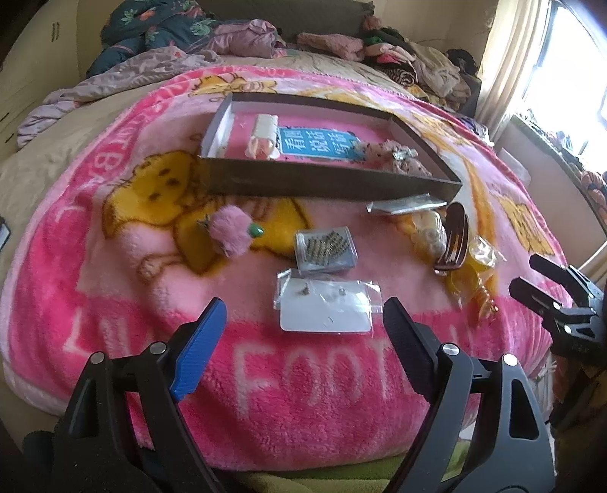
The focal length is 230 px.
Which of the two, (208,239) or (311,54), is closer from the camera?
(208,239)

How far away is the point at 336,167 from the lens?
0.652ft

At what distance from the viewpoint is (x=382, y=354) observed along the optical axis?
6.00 inches

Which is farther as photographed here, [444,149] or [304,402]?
[444,149]

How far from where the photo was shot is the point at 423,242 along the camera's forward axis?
0.678 feet

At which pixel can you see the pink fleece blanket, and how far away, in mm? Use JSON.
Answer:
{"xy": [114, 303], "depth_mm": 130}

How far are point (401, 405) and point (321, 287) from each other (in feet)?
0.379

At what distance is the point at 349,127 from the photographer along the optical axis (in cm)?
36.5

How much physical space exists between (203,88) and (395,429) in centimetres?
65.6

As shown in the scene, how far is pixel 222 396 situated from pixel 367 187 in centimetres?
21.7

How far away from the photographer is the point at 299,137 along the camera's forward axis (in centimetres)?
29.7

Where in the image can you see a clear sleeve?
(326,307)

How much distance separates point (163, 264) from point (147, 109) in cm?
36.9

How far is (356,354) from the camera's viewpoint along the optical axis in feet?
0.492

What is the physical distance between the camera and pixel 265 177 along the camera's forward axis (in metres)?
0.200

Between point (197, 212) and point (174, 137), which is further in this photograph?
point (174, 137)

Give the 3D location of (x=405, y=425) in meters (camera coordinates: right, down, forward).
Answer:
(0.081, 0.144, 0.129)

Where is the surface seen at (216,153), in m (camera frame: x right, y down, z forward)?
(-0.099, -0.102, 0.243)

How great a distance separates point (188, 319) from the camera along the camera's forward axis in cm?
13.2
